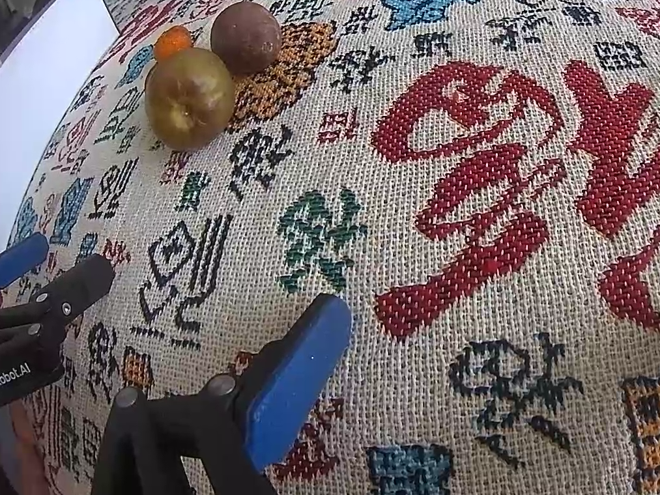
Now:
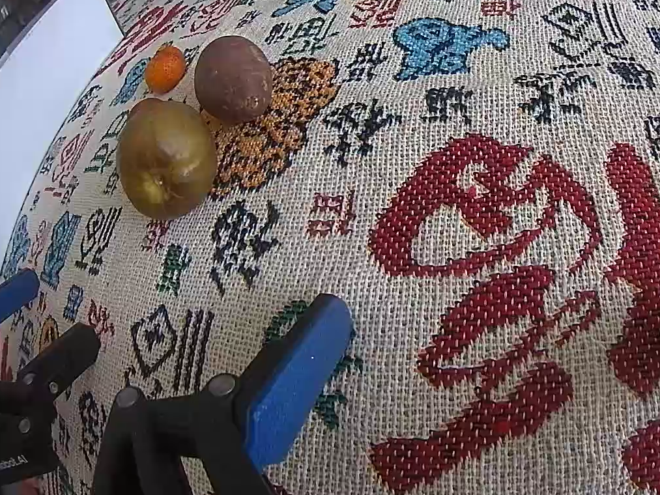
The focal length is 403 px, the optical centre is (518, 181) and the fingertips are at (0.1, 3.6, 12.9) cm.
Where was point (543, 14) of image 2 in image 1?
out of view
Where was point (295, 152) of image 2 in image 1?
[305, 88]
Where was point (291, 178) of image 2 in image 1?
[302, 106]
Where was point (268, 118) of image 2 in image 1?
[277, 68]
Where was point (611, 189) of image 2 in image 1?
[568, 90]
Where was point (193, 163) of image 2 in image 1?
[217, 94]
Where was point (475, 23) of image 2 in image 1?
out of view
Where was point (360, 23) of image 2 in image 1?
out of view
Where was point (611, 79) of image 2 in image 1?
[564, 19]
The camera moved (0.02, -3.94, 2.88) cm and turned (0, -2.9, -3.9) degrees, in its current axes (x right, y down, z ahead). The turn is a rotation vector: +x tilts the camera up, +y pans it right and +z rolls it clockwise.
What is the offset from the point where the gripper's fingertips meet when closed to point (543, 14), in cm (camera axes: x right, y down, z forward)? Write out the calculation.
In image 1: out of view, so can't triangulate
Estimated depth ≈ 20.0 cm
Right of the camera ≈ 1.3 cm
Down from the camera ≈ -8.9 cm
Offset = (right, down, depth) - fingertips = (1.3, -8.9, 20.0) - (0.1, 3.6, 12.9) = (1.2, -12.5, 7.1) cm
Would closing now pinch that exact spot? no
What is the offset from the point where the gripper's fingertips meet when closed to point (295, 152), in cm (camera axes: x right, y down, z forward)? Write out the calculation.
In image 1: (305, 88)
Lens distortion: too large to triangulate
Estimated depth ≈ 14.7 cm
Right of the camera ≈ -9.2 cm
Down from the camera ≈ -1.2 cm
Offset = (right, down, depth) - fingertips = (-9.2, -1.2, 14.7) - (0.1, 3.6, 12.9) = (-9.3, -4.8, 1.8) cm
Would closing now pinch that exact spot? no
